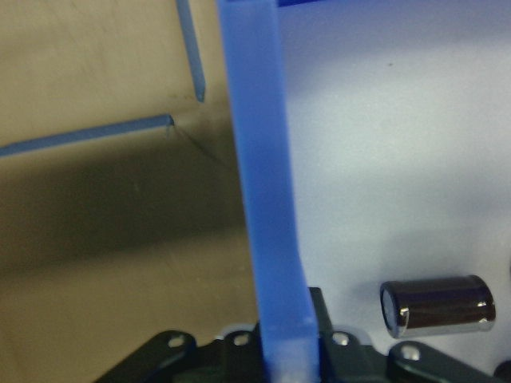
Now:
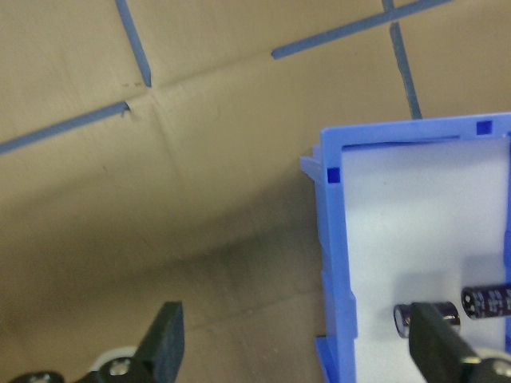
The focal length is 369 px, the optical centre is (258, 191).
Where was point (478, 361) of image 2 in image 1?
on the gripper
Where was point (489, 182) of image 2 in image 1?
out of view
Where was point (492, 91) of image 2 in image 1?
out of view
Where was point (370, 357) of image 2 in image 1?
out of view
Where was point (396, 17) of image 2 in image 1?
out of view
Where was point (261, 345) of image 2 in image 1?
out of view
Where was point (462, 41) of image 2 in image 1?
out of view
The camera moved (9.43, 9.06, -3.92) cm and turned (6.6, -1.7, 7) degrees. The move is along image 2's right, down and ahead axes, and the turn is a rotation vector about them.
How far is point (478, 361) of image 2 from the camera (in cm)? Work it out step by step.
In image 1: it moves with the camera, so can't triangulate
Estimated depth ≈ 10.4 cm
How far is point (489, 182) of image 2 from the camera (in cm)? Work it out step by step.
In image 1: out of view, so can't triangulate
Estimated depth ≈ 36.2 cm
